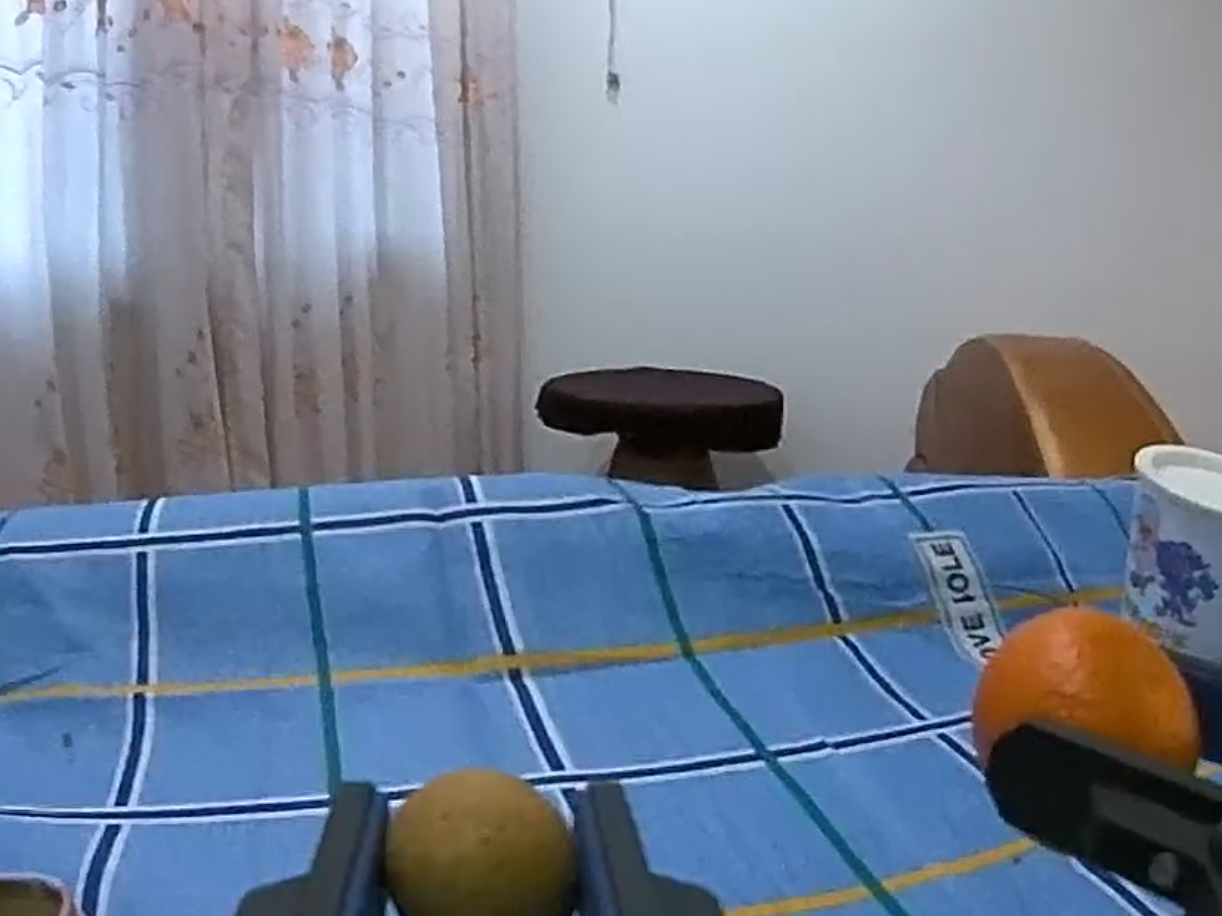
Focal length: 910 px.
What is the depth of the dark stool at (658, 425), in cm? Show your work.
Actual size ≈ 58.3 cm
Endpoints: (536, 412), (779, 439)
Apparent size = √((779 − 536)² + (439 − 412)²) = 244 px
Distance = focal length × actual size ÷ apparent size = 910 × 58.3 ÷ 244 = 217.4 cm
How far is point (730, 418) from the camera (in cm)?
201.5
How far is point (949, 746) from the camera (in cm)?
31.2
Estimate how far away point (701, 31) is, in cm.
214.1
